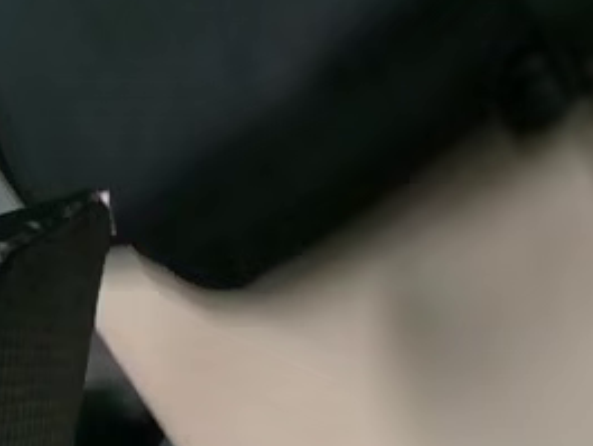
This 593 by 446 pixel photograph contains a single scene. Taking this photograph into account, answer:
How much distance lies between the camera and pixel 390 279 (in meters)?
0.13

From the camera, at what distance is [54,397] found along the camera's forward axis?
8.3 centimetres

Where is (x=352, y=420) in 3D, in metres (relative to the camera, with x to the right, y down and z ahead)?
(0.009, 0.030, 0.138)

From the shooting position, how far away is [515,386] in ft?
0.38

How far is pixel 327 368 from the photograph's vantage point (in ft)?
0.47

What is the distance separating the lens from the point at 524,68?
107 mm

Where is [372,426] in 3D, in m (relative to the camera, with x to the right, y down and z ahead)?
(0.011, 0.030, 0.135)

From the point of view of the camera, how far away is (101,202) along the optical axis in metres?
0.10

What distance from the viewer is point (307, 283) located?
14.6cm

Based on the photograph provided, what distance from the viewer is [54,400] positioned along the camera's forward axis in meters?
0.08

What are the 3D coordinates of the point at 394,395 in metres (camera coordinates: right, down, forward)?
(0.015, 0.025, 0.132)

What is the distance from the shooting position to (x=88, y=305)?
0.10 meters
